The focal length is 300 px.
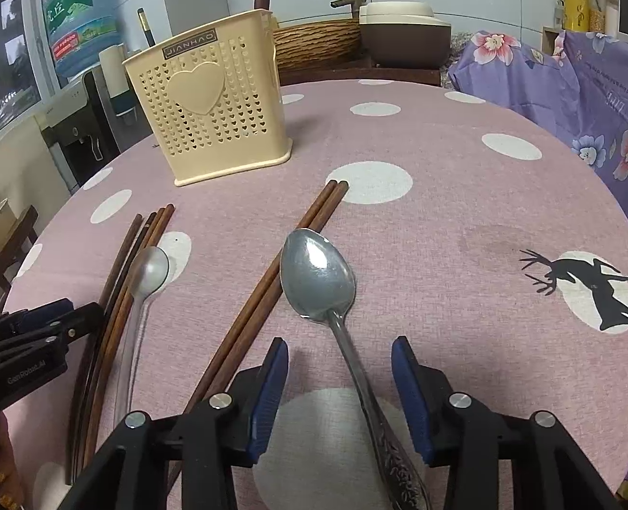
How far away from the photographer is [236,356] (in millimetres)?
139

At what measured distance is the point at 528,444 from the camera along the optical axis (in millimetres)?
50

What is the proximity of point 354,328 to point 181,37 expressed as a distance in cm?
26.6

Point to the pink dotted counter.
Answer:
(459,227)

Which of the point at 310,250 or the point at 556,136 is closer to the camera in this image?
the point at 310,250

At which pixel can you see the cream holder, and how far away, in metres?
(209, 112), 0.243 metres

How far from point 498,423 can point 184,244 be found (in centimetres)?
22.8

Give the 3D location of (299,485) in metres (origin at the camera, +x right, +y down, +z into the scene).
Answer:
(-0.008, 0.091, 0.092)

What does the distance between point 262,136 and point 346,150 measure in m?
0.084

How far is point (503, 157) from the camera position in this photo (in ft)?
0.792

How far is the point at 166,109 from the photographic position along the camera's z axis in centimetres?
23.6

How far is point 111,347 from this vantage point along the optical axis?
153 mm

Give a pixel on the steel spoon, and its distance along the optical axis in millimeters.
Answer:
[335,295], 144 millimeters

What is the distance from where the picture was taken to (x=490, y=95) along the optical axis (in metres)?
0.538

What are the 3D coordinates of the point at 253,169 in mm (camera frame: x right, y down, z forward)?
(-61, -86, 287)

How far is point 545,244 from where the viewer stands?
0.508 ft

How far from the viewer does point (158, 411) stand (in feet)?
0.406

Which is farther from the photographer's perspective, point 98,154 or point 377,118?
point 98,154

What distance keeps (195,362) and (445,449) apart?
12.9cm

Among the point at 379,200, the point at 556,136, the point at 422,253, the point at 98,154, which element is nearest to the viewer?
the point at 422,253
